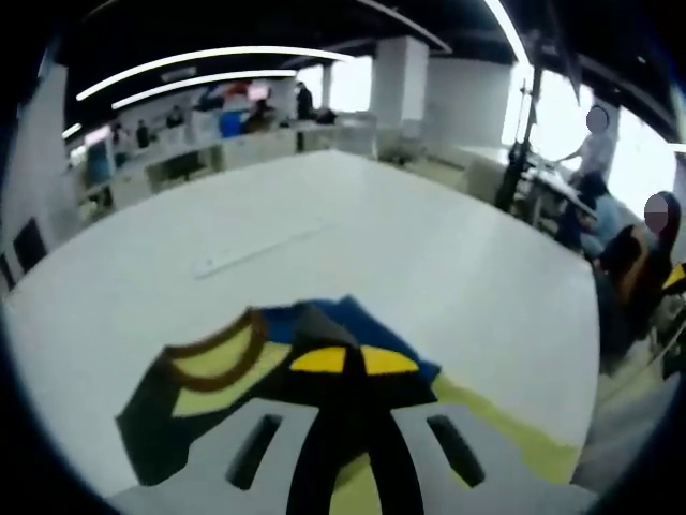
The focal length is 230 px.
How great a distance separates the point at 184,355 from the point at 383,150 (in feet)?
11.619

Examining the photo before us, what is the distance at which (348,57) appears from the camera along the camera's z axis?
4.108 m

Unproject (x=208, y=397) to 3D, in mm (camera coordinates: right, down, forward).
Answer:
(-141, 144, 157)

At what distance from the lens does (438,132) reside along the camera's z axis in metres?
4.270

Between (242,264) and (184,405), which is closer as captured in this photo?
(184,405)

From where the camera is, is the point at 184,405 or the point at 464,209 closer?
the point at 184,405

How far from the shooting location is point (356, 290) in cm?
30.4

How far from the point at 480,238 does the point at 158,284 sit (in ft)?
2.037

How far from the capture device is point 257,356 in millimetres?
206

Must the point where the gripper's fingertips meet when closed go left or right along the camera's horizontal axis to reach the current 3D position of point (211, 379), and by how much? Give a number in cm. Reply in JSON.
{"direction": "left", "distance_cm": 14.0}

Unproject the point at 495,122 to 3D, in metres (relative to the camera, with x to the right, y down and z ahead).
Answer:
(2.875, -2.542, 3.339)

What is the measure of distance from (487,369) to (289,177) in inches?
27.37

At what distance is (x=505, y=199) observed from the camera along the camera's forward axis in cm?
75.7

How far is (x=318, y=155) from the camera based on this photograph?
37.81 inches

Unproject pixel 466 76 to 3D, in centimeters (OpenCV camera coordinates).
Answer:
(238.9, -359.4, 323.1)

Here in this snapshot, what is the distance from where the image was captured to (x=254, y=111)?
3.847 metres

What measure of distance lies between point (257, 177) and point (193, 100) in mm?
6048

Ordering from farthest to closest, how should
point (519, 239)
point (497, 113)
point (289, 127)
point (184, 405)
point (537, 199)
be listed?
1. point (497, 113)
2. point (289, 127)
3. point (537, 199)
4. point (519, 239)
5. point (184, 405)

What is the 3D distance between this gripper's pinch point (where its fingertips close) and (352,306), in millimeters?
138

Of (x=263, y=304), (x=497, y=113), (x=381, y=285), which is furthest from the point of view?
(x=497, y=113)

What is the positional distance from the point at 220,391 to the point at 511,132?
5102 millimetres

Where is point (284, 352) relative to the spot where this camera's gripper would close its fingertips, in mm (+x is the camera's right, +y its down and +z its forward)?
(-67, 56, 90)

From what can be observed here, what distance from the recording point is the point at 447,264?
35.8 cm

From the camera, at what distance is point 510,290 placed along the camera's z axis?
307 millimetres

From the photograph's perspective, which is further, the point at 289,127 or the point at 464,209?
the point at 289,127

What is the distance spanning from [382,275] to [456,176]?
396.0cm

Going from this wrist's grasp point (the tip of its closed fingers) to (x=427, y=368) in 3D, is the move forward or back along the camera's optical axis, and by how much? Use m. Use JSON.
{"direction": "forward", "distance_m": 0.071}
